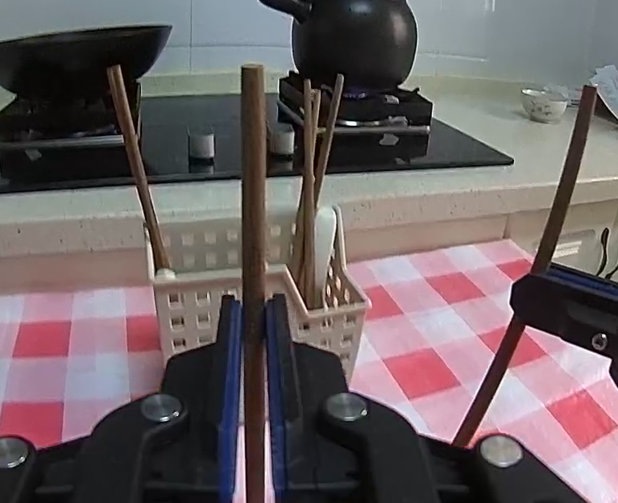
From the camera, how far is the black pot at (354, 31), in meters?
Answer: 0.692m, roughly.
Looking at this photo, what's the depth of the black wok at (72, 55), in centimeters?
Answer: Depth: 54.3cm.
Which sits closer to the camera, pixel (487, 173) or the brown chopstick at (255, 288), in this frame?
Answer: The brown chopstick at (255, 288) is nearer the lens.
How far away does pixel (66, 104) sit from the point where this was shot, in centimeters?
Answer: It's about 62.0cm away.
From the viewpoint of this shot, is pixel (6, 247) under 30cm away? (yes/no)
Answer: No
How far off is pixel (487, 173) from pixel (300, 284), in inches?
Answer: roughly 15.6in
